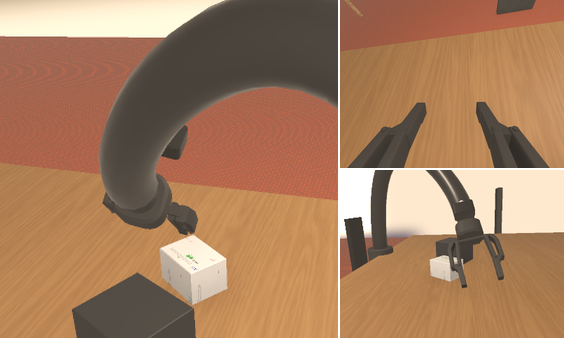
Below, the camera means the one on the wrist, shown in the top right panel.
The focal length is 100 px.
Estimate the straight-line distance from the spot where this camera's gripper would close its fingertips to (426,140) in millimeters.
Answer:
58

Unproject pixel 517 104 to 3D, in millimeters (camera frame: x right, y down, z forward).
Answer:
(84, 27, 133)

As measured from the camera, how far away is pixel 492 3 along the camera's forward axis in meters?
1.317

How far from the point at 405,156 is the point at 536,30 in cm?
25.5

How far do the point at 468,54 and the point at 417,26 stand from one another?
5.184 ft

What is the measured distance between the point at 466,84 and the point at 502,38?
11.1 centimetres

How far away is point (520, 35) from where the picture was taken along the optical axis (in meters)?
0.181

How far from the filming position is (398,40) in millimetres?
1420

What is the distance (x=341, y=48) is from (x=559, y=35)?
2.545 meters

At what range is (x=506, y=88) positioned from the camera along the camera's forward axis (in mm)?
146

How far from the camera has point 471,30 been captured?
117.6 centimetres

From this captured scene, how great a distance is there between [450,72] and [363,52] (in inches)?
10.09

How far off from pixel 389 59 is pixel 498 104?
239 millimetres

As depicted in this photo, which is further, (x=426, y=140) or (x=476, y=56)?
(x=476, y=56)

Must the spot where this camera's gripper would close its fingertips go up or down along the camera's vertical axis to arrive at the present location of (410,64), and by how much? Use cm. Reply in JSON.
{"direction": "up", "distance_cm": 7.0}

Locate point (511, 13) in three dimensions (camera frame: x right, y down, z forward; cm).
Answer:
(66.6, -79.1, 115.5)

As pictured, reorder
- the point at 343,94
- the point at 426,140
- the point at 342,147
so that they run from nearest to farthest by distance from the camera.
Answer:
the point at 426,140
the point at 342,147
the point at 343,94

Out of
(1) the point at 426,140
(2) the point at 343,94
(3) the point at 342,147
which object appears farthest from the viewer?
(2) the point at 343,94

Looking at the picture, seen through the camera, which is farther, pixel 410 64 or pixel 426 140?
pixel 410 64

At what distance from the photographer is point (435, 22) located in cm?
141.0

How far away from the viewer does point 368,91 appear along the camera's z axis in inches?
8.01

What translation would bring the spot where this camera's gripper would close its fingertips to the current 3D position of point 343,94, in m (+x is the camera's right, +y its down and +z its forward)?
(-0.226, -0.008, 0.086)

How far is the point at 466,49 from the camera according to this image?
195mm

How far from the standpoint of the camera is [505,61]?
0.165 m

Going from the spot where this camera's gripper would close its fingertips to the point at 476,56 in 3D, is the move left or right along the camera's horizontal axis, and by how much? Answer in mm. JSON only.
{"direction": "right", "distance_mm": 45}

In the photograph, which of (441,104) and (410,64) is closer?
(441,104)

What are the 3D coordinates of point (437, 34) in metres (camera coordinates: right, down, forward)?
(-0.181, -0.618, 1.284)
